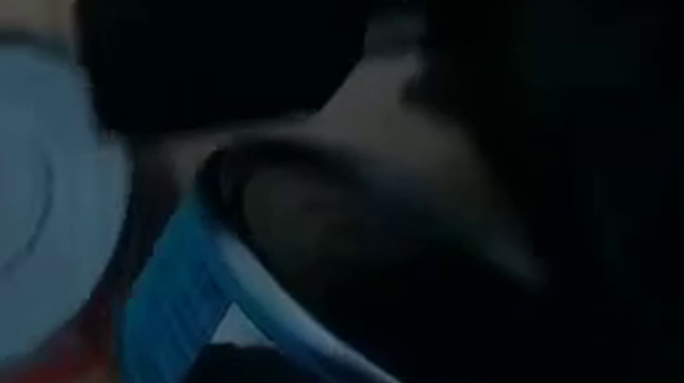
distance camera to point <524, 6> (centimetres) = 13.1
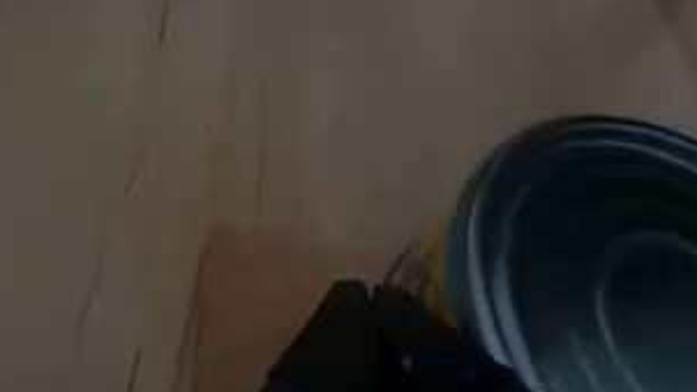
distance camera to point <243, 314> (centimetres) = 11.8
